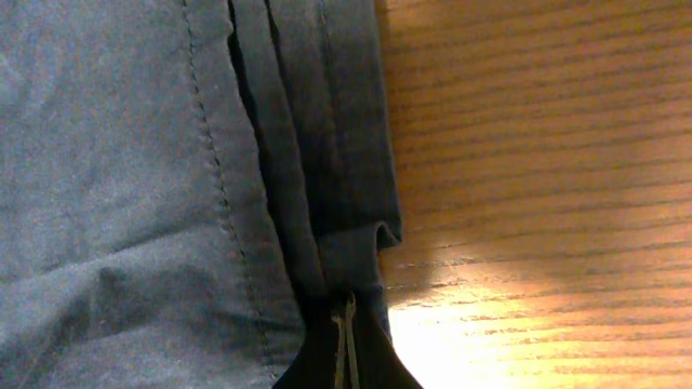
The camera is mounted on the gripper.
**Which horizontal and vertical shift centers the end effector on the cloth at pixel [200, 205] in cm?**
3.7cm left; 3.0cm up

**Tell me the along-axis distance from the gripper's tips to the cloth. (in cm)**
1.0cm

